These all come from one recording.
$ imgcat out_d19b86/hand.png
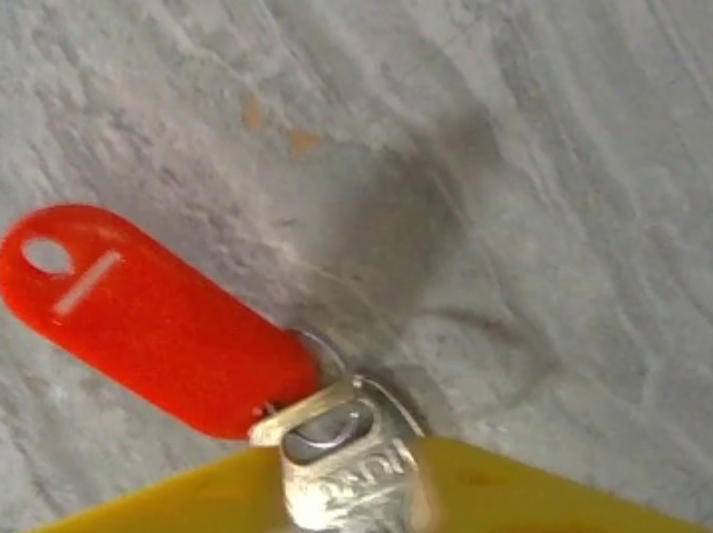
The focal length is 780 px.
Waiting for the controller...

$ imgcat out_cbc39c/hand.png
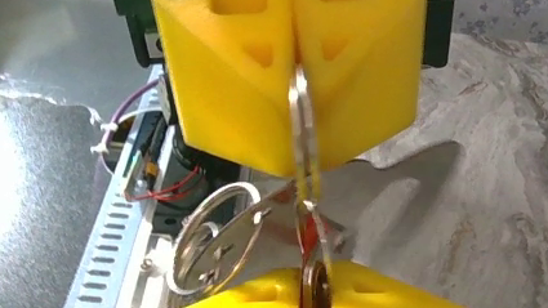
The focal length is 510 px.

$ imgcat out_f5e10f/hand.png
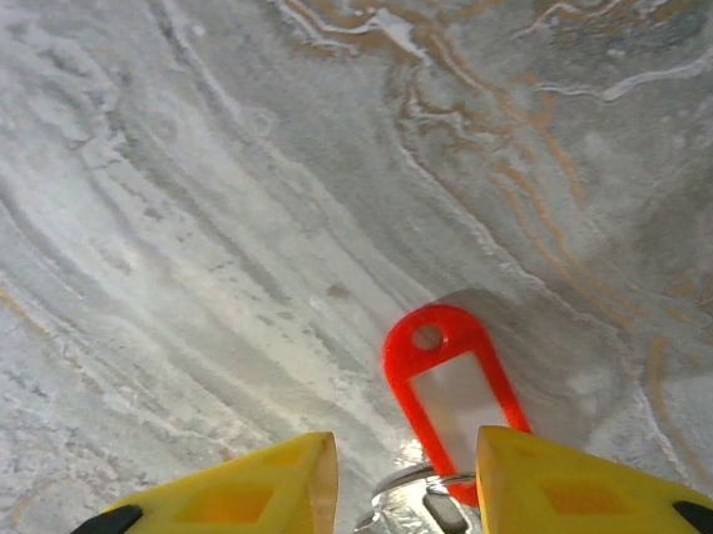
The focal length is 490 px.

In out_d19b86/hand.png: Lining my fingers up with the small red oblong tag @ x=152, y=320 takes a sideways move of 1 inch left.
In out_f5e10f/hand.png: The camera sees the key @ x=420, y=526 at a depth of 4 inches.
